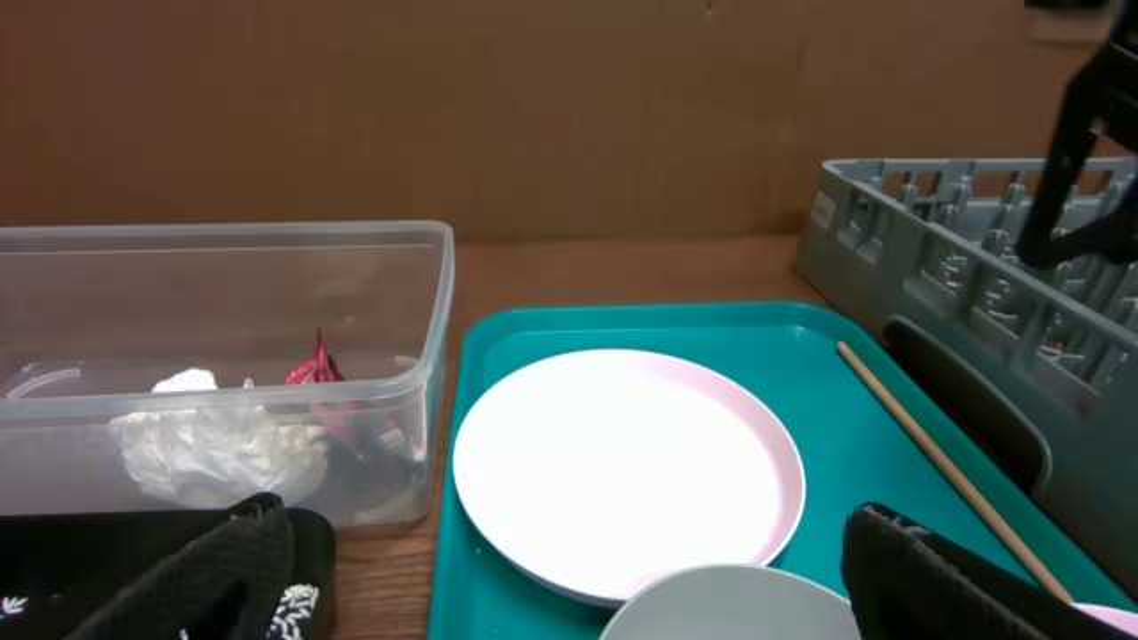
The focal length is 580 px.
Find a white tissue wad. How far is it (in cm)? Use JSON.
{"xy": [216, 454], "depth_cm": 24.4}
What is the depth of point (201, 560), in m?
0.073
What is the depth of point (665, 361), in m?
0.379
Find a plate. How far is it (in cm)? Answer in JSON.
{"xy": [630, 479], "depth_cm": 31.7}
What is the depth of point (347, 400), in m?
0.231
